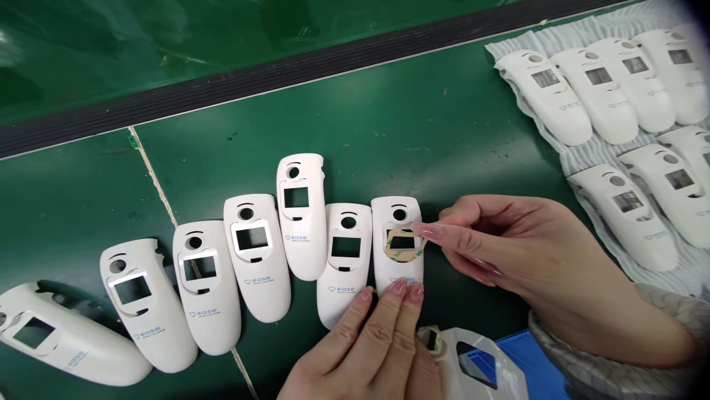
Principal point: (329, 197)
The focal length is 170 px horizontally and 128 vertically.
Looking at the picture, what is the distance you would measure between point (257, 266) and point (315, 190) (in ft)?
0.30

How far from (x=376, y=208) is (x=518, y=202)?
9.0 cm

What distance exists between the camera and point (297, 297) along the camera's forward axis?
0.487ft

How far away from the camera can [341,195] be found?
15.8 cm

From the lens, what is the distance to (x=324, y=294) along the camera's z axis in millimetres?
137

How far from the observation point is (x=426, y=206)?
161 mm

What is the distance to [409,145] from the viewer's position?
16.6 cm

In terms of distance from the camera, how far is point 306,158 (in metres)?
0.14

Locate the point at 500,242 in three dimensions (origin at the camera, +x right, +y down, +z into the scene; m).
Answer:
(0.094, 0.033, 0.095)

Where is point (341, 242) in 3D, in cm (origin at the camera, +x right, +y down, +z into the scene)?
(0.9, 5.1, 15.0)

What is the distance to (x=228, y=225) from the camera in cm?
13.8

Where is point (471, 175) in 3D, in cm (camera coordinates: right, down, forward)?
(13.5, -2.9, 16.6)

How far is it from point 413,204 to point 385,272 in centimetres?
8.1

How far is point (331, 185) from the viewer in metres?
0.16

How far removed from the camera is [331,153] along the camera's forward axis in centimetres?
16.3
